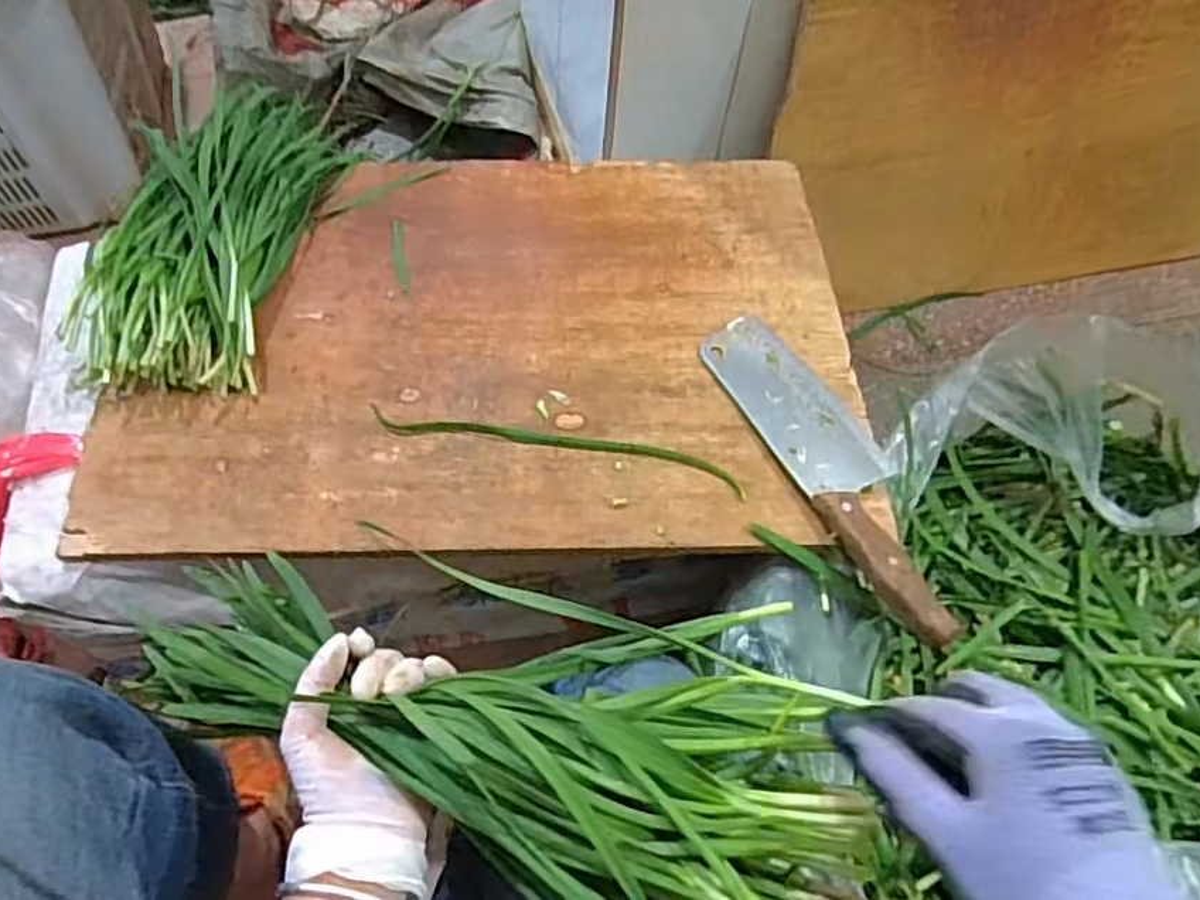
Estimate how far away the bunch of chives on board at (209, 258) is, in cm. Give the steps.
Edge pixels: (259, 84), (127, 392)
Physical size ~ 29.3 cm
Size in pixels = sqrt((259 - 127)**2 + (392 - 84)**2) = 335 px
Focal length ~ 810 px
Depth = focal length * physical size / size in pixels = 810 * 29.3 / 335 = 70.8 cm
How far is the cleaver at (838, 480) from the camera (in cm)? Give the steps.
Edge pixels: (727, 322), (960, 634)
Physical size ~ 29.0 cm
Size in pixels = sqrt((960 - 727)**2 + (634 - 322)**2) = 389 px
Depth = focal length * physical size / size in pixels = 810 * 29.0 / 389 = 60.4 cm
